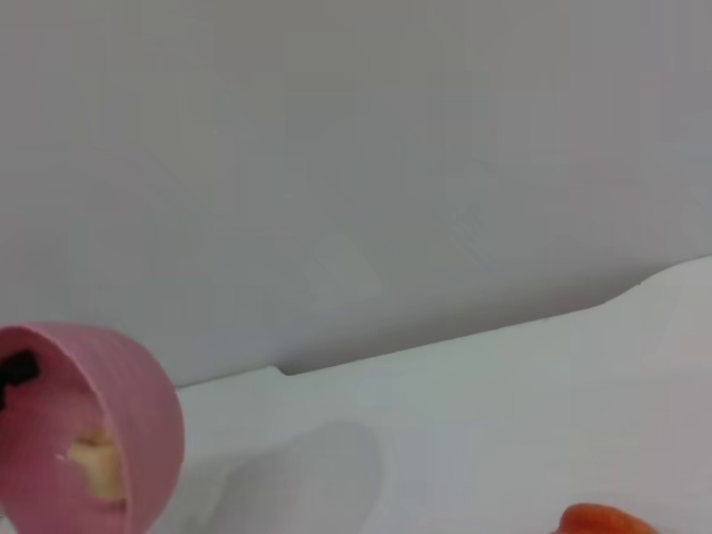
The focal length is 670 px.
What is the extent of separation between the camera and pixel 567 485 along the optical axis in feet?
1.12

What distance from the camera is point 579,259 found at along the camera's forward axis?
1.552ft

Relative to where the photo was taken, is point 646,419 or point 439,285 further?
point 439,285

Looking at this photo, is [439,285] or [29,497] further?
[439,285]

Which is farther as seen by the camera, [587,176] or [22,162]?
[22,162]

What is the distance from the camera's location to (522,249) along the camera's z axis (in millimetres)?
483

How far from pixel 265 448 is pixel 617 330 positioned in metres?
0.29

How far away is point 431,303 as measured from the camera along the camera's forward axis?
54.6 cm

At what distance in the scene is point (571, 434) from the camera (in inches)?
14.45

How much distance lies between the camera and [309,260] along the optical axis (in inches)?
22.06

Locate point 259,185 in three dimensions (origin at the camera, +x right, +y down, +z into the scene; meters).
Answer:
(-0.081, -0.065, 0.524)

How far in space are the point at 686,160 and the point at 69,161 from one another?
47.7 centimetres

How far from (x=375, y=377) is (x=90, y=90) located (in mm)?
311

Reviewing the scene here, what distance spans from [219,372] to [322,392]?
0.19 m

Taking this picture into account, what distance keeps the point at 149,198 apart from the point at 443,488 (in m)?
0.35

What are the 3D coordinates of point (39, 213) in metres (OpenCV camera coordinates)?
(-0.304, -0.052, 0.638)

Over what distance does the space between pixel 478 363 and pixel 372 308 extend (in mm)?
131

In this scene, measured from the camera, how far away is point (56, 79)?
52.2 cm

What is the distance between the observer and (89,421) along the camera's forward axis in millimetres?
393

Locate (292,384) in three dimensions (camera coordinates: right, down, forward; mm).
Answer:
(-64, 104, 606)

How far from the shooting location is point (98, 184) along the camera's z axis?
23.05 inches
